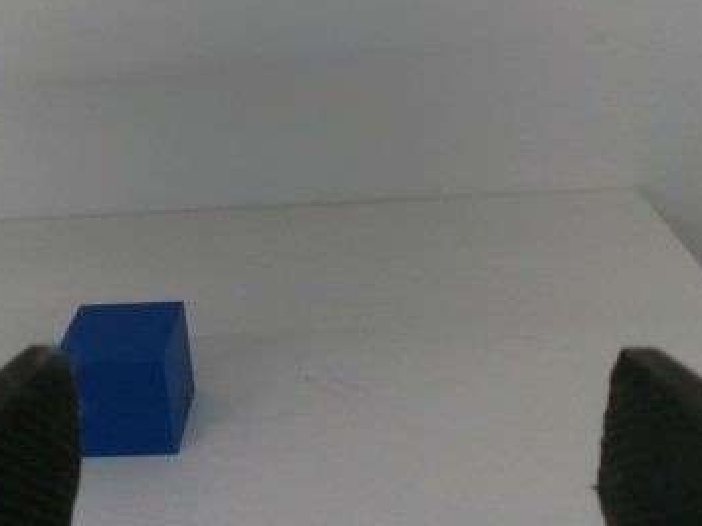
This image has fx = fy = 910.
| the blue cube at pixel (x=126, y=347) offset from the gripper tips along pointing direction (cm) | 25.0 |
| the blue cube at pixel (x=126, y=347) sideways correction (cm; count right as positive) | -8.0 |
